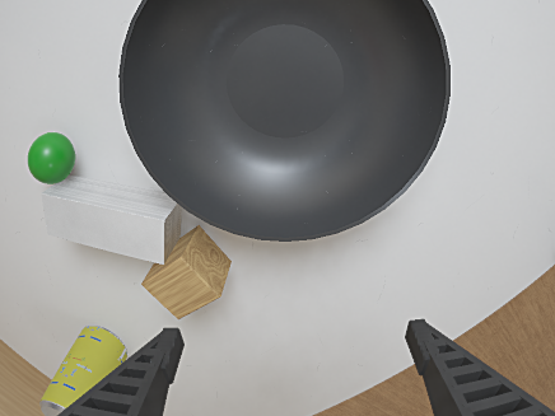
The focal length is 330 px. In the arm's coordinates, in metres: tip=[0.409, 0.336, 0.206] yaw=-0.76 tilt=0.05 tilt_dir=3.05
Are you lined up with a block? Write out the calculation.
Block: at (189, 274)
Going straight down, the gripper lands at: (297, 191)
Gap right in the image ≈ -0.078 m
Gap up in the image ≈ -0.050 m
Image right, in the arm's axes = (cos(yaw), sin(yaw)) = (cos(-0.76), sin(-0.76)) = (0.725, -0.689)
Image up, in the arm's axes = (-sin(yaw), cos(yaw)) = (0.689, 0.725)
Move = gap right * image right + gap up * image up = -0.078 * (0.725, -0.689) + (-0.050) * (0.689, 0.725) = (-0.091, 0.017) m
New position = tip + move = (0.409, 0.336) + (-0.091, 0.017) = (0.318, 0.353) m
Distance to move = sqrt((-0.091)^2 + 0.017^2) = 0.093 m
Lined up (within 0.02 m)? 0.093 >= 0.02, so no
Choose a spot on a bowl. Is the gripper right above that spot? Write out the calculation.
Bowl: at (284, 102)
Going straight down, the gripper lands at: (297, 191)
Gap right in the image ≈ -0.007 m
Gap up in the image ≈ 0.060 m
Image right, in the arm's axes = (cos(yaw), sin(yaw)) = (cos(-0.76), sin(-0.76)) = (0.725, -0.689)
Image up, in the arm's axes = (-sin(yaw), cos(yaw)) = (0.689, 0.725)
Move = gap right * image right + gap up * image up = -0.007 * (0.725, -0.689) + 0.060 * (0.689, 0.725) = (0.036, 0.048) m
New position = tip + move = (0.409, 0.336) + (0.036, 0.048) = (0.445, 0.384) m
Distance to move = sqrt(0.036^2 + 0.048^2) = 0.060 m
Lined up (within 0.02 m)? 0.060 >= 0.02, so no
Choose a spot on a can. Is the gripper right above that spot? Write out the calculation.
Can: at (83, 368)
Going straight down, the gripper lands at: (297, 191)
Gap right in the image ≈ -0.228 m
Gap up in the image ≈ -0.168 m
Image right, in the arm's axes = (cos(yaw), sin(yaw)) = (cos(-0.76), sin(-0.76)) = (0.725, -0.689)
Image up, in the arm's axes = (-sin(yaw), cos(yaw)) = (0.689, 0.725)
Move = gap right * image right + gap up * image up = -0.228 * (0.725, -0.689) + (-0.168) * (0.689, 0.725) = (-0.281, 0.035) m
New position = tip + move = (0.409, 0.336) + (-0.281, 0.035) = (0.128, 0.371) m
Distance to move = sqrt((-0.281)^2 + 0.035^2) = 0.283 m
Lined up (within 0.02 m)? 0.283 >= 0.02, so no
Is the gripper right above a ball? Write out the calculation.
Ball: at (51, 158)
Going straight down, the gripper lands at: (297, 191)
Gap right in the image ≈ -0.183 m
Gap up in the image ≈ 0.043 m
Image right, in the arm's axes = (cos(yaw), sin(yaw)) = (cos(-0.76), sin(-0.76)) = (0.725, -0.689)
Image up, in the arm's axes = (-sin(yaw), cos(yaw)) = (0.689, 0.725)
Move = gap right * image right + gap up * image up = -0.183 * (0.725, -0.689) + 0.043 * (0.689, 0.725) = (-0.103, 0.157) m
New position = tip + move = (0.409, 0.336) + (-0.103, 0.157) = (0.306, 0.493) m
Distance to move = sqrt((-0.103)^2 + 0.157^2) = 0.188 m
Lined up (within 0.02 m)? 0.188 >= 0.02, so no
